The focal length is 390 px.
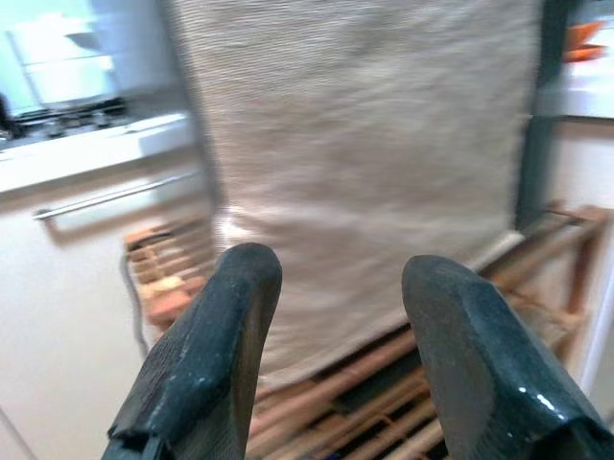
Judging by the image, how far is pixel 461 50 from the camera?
0.969 feet

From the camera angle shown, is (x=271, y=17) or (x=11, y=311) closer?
(x=271, y=17)

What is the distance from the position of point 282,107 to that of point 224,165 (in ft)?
0.167

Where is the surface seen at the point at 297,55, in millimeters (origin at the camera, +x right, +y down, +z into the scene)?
(-7, -105, 232)

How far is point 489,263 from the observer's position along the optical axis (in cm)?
42.5

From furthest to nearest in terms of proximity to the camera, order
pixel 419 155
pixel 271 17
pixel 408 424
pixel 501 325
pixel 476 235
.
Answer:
pixel 408 424 > pixel 476 235 > pixel 419 155 > pixel 271 17 > pixel 501 325

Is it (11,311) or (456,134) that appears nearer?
(456,134)

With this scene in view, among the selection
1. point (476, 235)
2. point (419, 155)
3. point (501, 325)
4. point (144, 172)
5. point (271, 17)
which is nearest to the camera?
point (501, 325)

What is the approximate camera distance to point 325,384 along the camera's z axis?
1.154ft

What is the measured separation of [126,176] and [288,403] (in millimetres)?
486

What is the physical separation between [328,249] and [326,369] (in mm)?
127

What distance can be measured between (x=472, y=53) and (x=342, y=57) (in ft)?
0.405

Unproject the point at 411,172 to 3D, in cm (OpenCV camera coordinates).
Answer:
(8.1, -4.7, 31.1)

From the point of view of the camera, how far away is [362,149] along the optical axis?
27.9 centimetres

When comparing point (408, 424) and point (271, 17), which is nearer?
point (271, 17)

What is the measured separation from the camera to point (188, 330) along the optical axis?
64 millimetres

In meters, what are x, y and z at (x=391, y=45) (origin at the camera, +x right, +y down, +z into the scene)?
(0.055, -0.125, 0.260)

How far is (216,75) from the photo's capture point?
222 millimetres

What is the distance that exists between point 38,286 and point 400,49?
656 millimetres

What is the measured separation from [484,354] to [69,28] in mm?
1041

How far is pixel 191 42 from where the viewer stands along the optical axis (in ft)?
0.705

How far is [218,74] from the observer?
22.1 cm

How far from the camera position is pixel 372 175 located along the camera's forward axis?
0.292 metres
